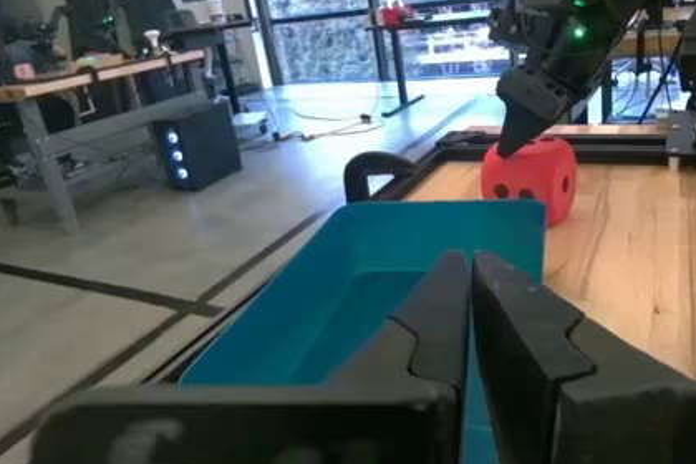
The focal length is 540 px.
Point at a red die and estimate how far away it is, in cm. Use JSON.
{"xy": [532, 174], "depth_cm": 53.8}
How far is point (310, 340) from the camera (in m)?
0.41
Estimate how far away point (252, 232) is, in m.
2.79
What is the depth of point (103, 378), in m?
1.77
